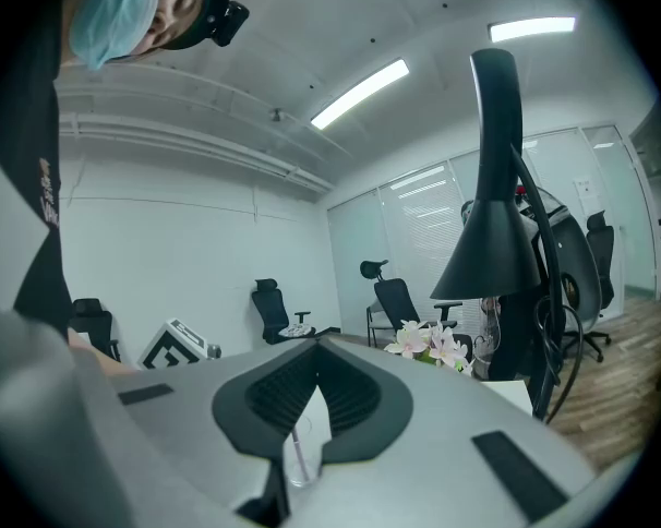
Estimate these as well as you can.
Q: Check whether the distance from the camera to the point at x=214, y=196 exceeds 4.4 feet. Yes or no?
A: yes
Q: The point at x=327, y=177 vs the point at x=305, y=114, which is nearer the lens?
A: the point at x=305, y=114
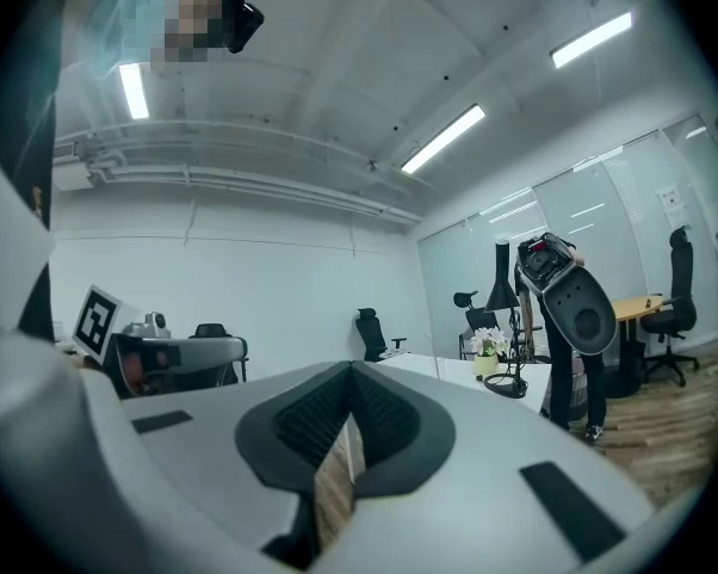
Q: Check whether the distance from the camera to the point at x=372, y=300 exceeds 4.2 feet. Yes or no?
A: yes
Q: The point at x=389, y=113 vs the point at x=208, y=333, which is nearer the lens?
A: the point at x=208, y=333
